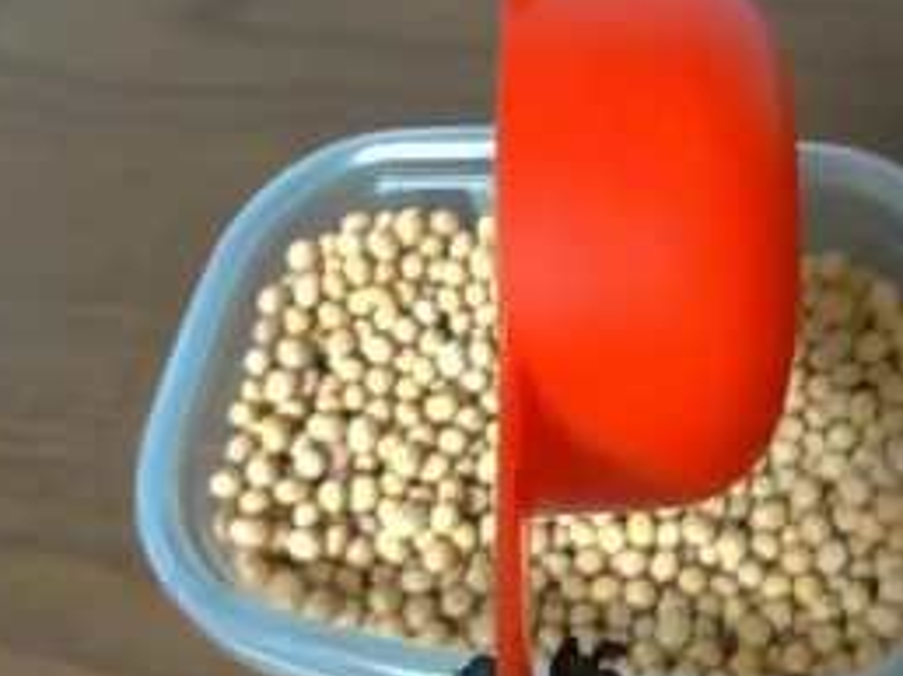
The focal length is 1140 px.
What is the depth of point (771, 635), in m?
0.214
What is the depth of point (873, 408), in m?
0.223
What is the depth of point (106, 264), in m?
0.350
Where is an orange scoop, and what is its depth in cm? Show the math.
Location: (649, 194)
Edges: (502, 364), (789, 364)
Apparent size = 789 - 502 = 287 px
Real size ≈ 2.7 cm
Depth = focal length × real size / apparent size = 1140 × 2.7 / 287 = 10.7 cm
